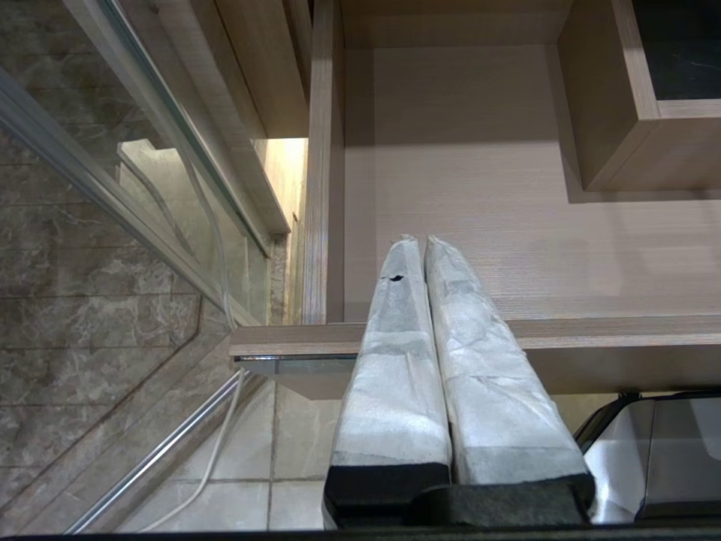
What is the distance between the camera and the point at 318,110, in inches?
Maybe 15.2 in.
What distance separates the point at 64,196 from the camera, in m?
0.745 m from the camera.
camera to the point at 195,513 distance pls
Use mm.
That's 594 mm.
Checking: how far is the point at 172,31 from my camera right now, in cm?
I'd say 37.0 cm.
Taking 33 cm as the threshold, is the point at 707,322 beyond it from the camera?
no
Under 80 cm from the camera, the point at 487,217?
yes
